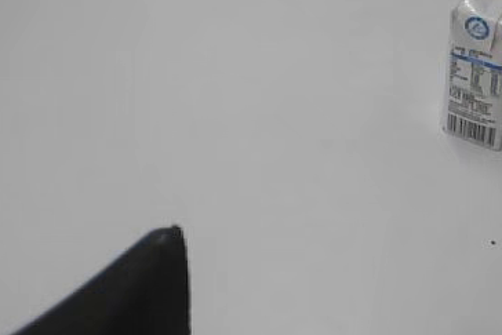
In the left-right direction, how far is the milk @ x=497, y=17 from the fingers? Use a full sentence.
The arm's lateral step to align the jaws with the milk @ x=497, y=17 is 7.0 centimetres right.
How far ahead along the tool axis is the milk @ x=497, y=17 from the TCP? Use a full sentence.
Depth-wise, along the approach, the milk @ x=497, y=17 lies in front of the fingers by 23.8 centimetres.
